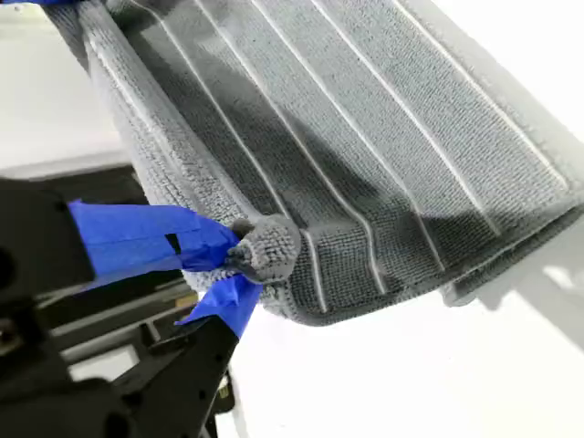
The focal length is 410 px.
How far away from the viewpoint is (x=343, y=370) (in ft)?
1.05

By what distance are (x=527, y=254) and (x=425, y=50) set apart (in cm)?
9.5

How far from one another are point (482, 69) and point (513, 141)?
0.03 m

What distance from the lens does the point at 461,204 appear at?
168mm

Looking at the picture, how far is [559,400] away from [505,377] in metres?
0.02

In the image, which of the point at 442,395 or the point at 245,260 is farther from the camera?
the point at 442,395

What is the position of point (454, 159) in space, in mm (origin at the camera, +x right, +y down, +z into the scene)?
(67, -24, 171)

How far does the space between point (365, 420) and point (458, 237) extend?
0.668 feet

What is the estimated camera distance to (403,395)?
265 millimetres

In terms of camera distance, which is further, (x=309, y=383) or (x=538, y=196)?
(x=309, y=383)

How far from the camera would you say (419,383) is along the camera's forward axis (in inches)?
9.83

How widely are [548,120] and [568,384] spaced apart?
0.11m

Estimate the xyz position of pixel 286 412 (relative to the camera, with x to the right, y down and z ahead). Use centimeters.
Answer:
(-0.7, 20.8, 44.2)

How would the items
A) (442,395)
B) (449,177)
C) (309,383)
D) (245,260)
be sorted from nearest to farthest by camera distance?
1. (245,260)
2. (449,177)
3. (442,395)
4. (309,383)

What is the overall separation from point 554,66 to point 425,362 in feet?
0.55

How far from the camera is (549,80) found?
146mm

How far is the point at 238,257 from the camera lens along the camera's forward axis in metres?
0.12

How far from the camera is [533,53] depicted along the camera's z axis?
14.7cm

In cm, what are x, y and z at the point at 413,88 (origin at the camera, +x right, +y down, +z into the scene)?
(5.3, -5.7, 18.2)

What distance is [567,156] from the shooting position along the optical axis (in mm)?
149

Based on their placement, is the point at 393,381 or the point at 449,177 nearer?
the point at 449,177

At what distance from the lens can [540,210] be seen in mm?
155

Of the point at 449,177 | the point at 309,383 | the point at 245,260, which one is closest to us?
the point at 245,260
